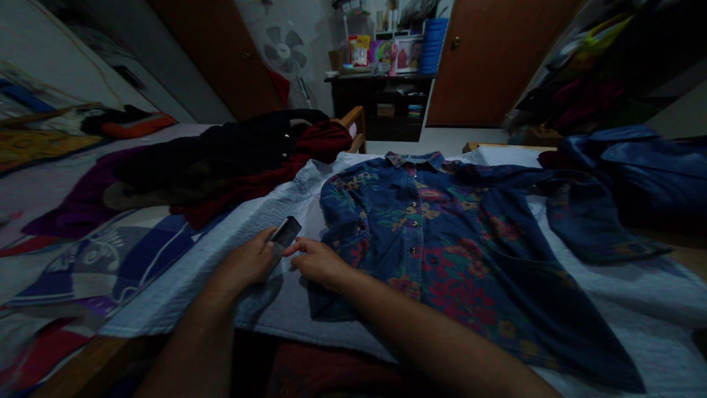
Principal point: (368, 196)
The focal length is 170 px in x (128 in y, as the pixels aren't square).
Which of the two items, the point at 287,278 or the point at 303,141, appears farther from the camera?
the point at 303,141

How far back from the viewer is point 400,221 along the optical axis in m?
0.427

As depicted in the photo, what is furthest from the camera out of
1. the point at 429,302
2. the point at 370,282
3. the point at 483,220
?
the point at 483,220

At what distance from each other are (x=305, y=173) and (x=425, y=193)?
343mm

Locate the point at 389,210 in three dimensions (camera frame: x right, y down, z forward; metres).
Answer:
(0.057, 0.051, 0.462)

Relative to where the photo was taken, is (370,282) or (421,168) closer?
(370,282)

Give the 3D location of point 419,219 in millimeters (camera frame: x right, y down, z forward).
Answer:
(128, 75, 425)

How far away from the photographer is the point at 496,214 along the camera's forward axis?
397mm

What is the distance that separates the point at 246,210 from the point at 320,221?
6.78 inches

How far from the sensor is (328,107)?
7.791ft

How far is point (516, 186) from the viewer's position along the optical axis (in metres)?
0.408

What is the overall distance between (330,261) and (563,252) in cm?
40.4

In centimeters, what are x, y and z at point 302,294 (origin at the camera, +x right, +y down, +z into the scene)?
(-11.9, 23.6, 31.1)

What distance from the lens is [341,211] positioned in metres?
0.357

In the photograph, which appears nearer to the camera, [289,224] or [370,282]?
[370,282]

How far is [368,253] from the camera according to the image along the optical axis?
367 millimetres

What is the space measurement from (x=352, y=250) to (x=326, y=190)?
21.7cm

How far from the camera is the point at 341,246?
1.043 ft

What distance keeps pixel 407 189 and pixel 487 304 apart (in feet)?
1.112

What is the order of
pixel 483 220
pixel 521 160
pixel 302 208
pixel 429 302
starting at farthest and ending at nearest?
pixel 521 160
pixel 302 208
pixel 483 220
pixel 429 302

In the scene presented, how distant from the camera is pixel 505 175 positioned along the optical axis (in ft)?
1.394

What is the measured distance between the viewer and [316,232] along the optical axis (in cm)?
42.9

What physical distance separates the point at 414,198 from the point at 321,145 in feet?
1.080
